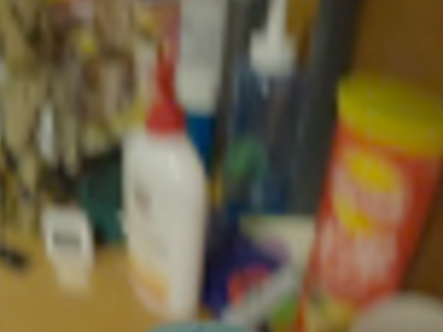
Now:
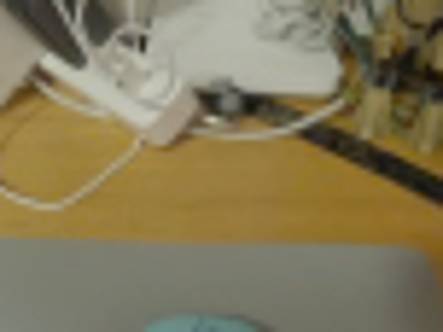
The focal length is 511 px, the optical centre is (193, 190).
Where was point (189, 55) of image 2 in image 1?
out of view
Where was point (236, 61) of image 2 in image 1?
out of view
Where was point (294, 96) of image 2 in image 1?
out of view
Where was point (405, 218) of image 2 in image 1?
out of view
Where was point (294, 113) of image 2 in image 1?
out of view
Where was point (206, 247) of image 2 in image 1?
out of view
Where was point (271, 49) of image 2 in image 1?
out of view
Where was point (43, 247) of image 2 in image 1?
out of view
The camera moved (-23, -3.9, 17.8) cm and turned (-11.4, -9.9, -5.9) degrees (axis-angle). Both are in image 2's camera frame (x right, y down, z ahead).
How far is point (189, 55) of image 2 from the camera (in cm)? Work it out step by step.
Match in image 1: out of view, so can't triangulate
Depth by eye ≈ 35.6 cm
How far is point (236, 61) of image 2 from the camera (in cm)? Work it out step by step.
Match in image 1: out of view, so can't triangulate
Depth by eye ≈ 35.3 cm
